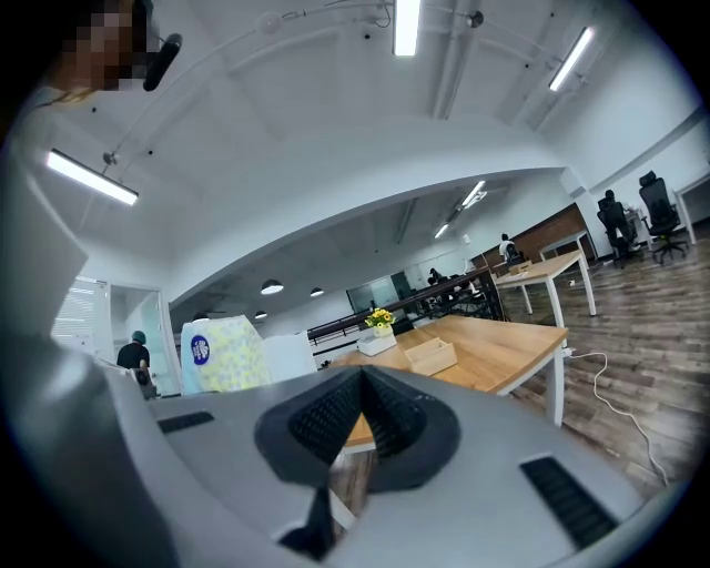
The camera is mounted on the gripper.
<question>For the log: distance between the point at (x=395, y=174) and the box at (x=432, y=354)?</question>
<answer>roughly 2.06 m</answer>
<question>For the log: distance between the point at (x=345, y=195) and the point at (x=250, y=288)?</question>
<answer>roughly 5.91 m</answer>
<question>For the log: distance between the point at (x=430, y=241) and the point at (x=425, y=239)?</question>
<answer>roughly 0.28 m</answer>
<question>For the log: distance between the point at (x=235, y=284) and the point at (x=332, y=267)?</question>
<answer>roughly 3.86 m</answer>
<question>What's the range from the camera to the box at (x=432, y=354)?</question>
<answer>roughly 0.53 m</answer>
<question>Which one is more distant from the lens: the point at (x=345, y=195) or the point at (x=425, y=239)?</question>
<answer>the point at (x=425, y=239)</answer>
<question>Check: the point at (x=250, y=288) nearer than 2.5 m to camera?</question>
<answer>no</answer>
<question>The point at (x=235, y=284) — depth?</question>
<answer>roughly 5.27 m</answer>
